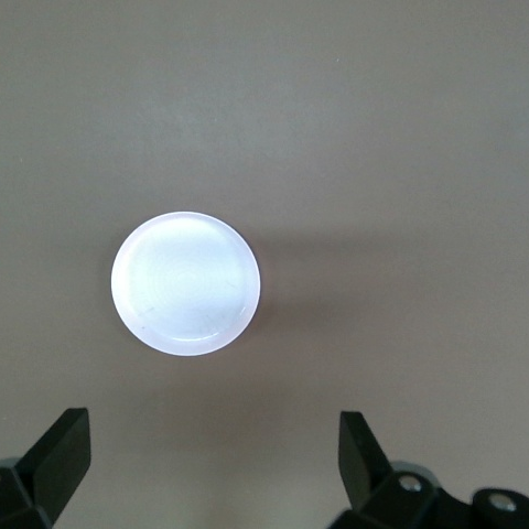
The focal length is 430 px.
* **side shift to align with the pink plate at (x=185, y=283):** 6.3 cm to the left
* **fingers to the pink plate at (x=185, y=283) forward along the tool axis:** 38.2 cm
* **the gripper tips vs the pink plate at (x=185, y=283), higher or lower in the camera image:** lower
